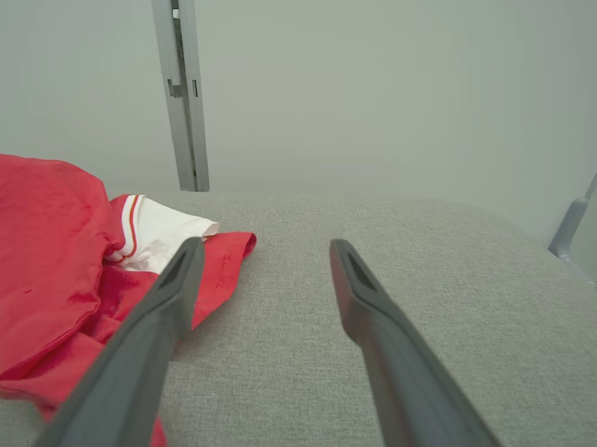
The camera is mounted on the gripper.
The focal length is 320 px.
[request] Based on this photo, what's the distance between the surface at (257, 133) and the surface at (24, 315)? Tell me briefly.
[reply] Estimated: 608 mm.
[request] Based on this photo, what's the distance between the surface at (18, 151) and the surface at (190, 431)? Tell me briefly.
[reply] Estimated: 871 mm.
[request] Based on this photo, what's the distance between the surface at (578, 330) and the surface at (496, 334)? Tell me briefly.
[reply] Estimated: 78 mm.
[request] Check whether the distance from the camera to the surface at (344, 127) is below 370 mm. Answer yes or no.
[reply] No
